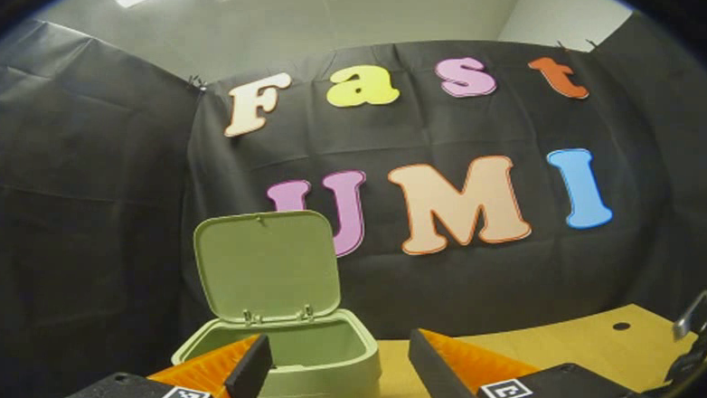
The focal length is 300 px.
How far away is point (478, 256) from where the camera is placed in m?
0.660

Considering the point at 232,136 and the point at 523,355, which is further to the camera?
the point at 232,136

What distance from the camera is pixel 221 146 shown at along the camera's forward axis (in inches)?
36.19

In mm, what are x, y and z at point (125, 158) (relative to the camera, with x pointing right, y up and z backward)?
(-685, 159, -654)

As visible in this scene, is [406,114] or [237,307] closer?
[237,307]

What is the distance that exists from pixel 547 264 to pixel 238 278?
0.722 metres

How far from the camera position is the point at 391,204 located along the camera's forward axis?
0.732m

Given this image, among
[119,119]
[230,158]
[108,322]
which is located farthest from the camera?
[230,158]

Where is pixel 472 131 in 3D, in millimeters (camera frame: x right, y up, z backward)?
(330, 217, -725)

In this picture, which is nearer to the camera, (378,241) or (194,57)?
(378,241)

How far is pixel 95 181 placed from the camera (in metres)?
0.541

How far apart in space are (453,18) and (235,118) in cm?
175.9

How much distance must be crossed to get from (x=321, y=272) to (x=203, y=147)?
83.3cm

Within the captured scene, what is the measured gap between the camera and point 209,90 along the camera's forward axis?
102.0cm

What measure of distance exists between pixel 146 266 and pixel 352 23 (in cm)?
204.0

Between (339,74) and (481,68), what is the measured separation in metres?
0.473

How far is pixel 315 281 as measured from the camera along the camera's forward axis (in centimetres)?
36.6

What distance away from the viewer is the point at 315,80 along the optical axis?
0.897m

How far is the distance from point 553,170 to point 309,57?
3.032 feet

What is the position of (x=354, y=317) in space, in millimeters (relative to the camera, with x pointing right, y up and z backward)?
(3, -176, -343)

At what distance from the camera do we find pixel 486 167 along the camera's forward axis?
0.680m

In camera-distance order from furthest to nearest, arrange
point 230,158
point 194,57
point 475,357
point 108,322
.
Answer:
point 194,57 → point 230,158 → point 108,322 → point 475,357

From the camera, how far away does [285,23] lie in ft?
5.274
